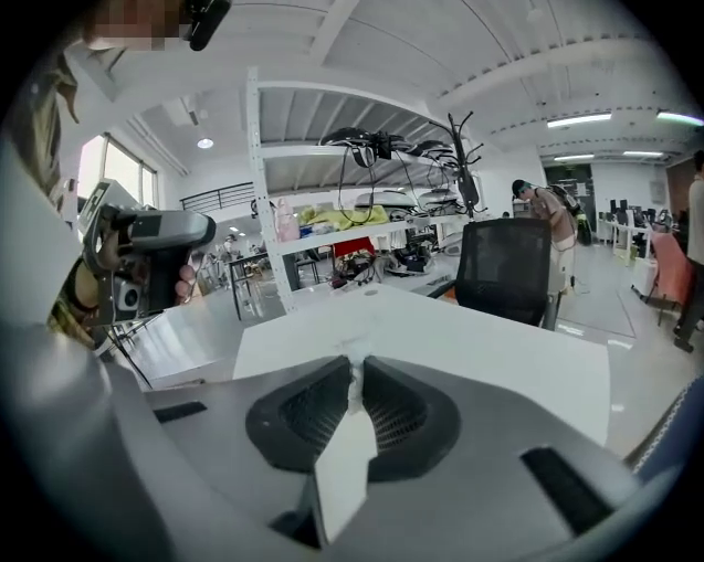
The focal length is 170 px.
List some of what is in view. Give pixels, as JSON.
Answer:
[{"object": "small white paper scrap", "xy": [356, 386]}]

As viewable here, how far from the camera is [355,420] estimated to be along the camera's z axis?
0.214 meters

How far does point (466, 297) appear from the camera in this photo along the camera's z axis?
0.825 metres

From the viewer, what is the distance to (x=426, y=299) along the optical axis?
52.7cm

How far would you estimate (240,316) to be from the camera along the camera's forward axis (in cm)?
187.3

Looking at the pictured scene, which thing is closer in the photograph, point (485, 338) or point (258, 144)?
point (485, 338)

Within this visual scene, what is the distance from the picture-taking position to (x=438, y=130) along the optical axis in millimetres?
1106

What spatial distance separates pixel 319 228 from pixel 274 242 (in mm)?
236

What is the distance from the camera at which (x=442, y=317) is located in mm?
414

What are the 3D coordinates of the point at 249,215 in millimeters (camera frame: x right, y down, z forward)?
(-3935, -2461, 5532)

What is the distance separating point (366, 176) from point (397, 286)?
89.6 centimetres

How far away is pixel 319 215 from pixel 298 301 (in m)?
0.560

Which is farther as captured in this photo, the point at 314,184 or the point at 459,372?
the point at 314,184

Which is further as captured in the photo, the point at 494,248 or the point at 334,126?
the point at 334,126

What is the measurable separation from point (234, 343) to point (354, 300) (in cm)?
136.4

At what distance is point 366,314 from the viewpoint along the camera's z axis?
1.746ft

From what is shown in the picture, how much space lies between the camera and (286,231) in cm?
68.3

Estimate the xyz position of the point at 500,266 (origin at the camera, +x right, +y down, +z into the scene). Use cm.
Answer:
(74.2, -6.7, 66.6)
